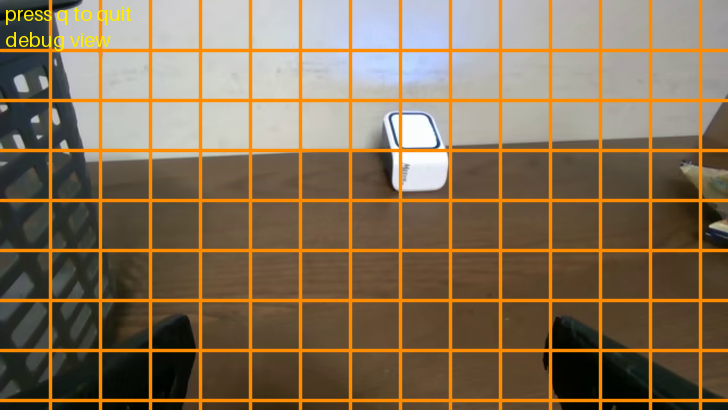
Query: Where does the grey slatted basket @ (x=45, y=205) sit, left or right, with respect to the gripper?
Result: Left.
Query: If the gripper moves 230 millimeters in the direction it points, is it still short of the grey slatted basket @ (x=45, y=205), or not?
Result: Nope.
